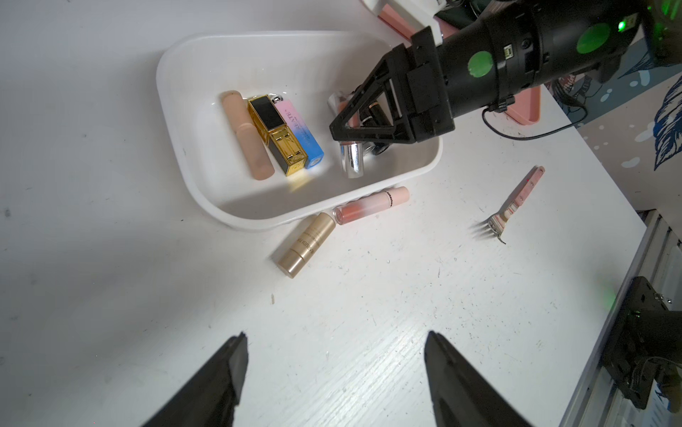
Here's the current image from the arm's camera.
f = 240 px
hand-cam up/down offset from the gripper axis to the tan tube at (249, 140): up by 3.8 cm
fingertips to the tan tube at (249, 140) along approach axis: 17.5 cm
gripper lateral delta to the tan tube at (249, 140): left by 8.5 cm
